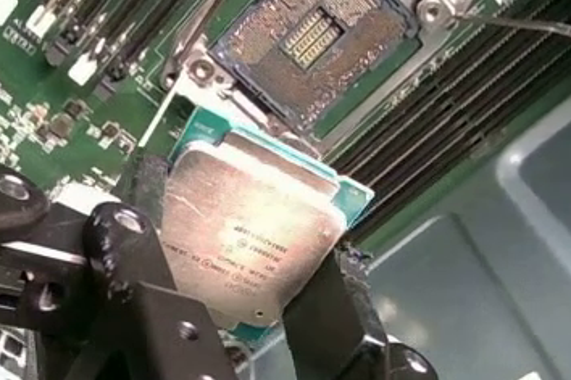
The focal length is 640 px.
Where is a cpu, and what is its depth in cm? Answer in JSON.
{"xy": [247, 247], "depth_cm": 14.9}
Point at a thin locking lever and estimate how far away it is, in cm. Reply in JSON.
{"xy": [562, 29], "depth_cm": 18.4}
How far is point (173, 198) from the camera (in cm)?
14.1
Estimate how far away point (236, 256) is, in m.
0.15
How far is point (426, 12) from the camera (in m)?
0.23
